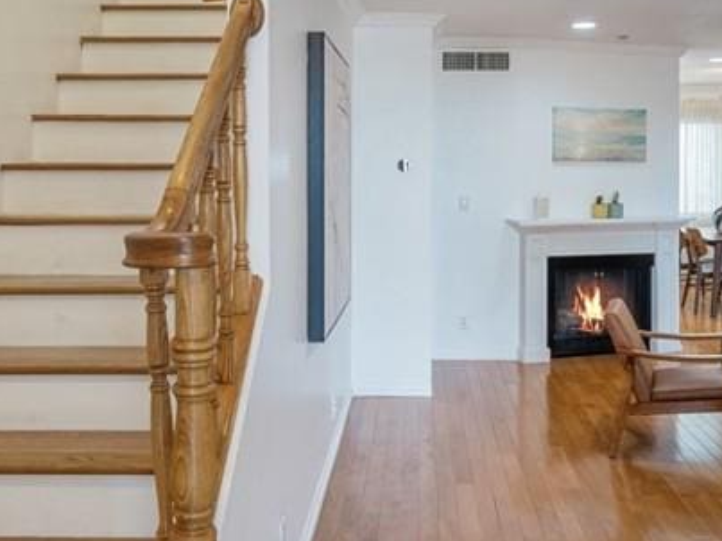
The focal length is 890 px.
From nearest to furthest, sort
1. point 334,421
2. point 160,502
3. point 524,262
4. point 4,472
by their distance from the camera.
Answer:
point 160,502 → point 4,472 → point 334,421 → point 524,262

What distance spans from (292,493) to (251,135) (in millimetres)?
1283

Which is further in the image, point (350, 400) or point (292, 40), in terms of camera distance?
point (350, 400)

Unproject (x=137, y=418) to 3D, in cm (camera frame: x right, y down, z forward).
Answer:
(-60, 40, 245)

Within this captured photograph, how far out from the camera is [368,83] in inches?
221

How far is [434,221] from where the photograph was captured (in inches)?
269

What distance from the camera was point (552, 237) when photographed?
6.72m

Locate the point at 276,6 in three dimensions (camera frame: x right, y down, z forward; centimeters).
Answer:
(-25, -79, 271)

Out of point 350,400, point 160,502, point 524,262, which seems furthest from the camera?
point 524,262

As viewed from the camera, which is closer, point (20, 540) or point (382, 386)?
point (20, 540)

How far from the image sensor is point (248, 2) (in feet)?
7.72

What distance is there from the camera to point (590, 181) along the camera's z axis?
23.4 feet

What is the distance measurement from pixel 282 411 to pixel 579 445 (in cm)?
235

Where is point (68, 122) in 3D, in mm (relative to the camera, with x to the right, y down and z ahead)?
(-1069, -545, 3380)

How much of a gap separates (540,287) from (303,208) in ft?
12.4

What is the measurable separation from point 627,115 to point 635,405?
3.56 m

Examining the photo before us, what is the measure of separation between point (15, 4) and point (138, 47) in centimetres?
59

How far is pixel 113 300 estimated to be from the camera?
271cm

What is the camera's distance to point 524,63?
695 cm

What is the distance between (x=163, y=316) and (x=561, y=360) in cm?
551

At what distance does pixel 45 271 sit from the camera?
118 inches

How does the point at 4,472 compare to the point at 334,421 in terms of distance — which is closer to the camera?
the point at 4,472

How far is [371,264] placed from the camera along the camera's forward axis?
5.63m
